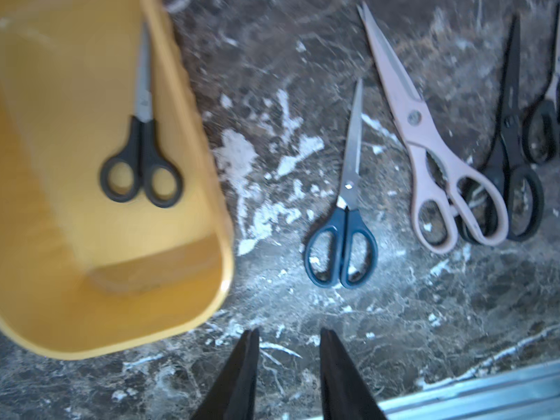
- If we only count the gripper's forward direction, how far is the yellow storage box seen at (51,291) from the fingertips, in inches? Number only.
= 3.1
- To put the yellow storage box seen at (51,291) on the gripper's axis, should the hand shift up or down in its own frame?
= down
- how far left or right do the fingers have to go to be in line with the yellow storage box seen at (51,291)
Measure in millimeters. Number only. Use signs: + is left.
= 192
